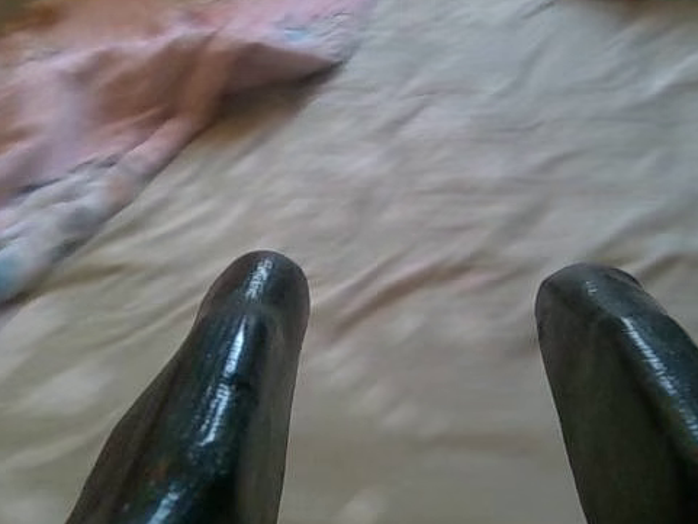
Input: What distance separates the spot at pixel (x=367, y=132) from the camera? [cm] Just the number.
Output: 65.6
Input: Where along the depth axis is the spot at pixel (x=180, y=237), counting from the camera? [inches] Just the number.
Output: 21.4
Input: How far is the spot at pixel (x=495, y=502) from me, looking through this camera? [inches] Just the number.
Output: 12.7
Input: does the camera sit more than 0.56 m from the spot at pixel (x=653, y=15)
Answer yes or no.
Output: Yes
